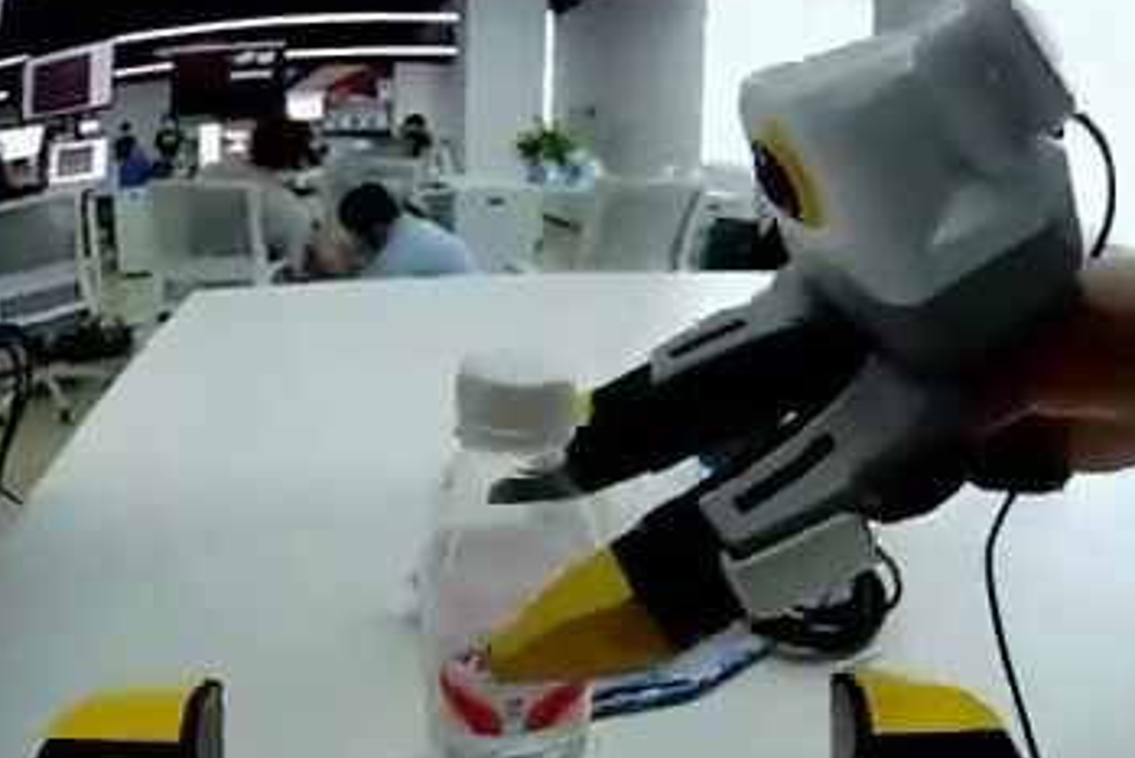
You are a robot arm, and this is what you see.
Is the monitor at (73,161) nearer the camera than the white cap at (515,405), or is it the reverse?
the white cap

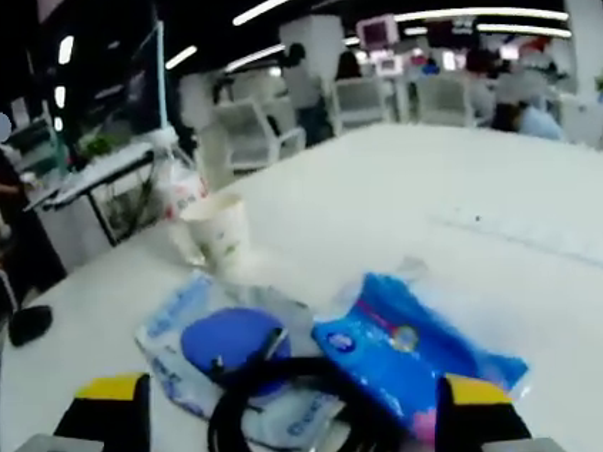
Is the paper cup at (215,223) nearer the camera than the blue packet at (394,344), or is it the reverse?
the blue packet

